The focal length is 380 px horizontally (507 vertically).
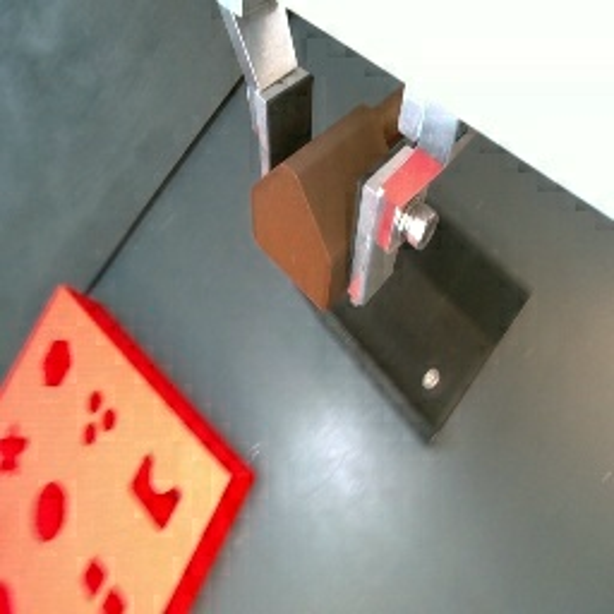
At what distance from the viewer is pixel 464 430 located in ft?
0.915

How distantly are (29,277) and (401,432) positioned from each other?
38.4 centimetres

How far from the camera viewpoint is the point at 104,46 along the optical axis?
0.361 metres

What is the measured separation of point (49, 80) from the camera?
353 mm

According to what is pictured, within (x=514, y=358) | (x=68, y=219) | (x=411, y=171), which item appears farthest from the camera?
(x=68, y=219)

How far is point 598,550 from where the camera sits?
0.242 m

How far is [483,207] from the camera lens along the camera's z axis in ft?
1.015

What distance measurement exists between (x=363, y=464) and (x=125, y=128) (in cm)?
33.6

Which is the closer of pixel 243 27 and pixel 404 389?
pixel 243 27

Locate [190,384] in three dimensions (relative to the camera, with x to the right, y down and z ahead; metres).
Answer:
(-0.103, 0.053, 0.353)

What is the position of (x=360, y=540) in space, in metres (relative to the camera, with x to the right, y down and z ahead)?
(0.047, 0.132, 0.284)

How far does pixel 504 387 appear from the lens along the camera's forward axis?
0.277 meters

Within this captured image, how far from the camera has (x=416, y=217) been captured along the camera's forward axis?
0.347 ft

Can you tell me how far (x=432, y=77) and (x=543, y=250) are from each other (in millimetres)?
268

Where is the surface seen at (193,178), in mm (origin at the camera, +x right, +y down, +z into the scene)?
(-115, -106, 404)

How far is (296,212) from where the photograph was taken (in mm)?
126

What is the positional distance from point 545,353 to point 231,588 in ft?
0.918

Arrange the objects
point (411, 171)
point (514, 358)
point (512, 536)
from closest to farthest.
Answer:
point (411, 171), point (512, 536), point (514, 358)

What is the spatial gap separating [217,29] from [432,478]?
37.9cm

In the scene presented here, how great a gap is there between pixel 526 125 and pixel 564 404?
0.258 metres

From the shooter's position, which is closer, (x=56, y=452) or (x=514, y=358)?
(x=514, y=358)

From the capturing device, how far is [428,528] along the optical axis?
0.894ft
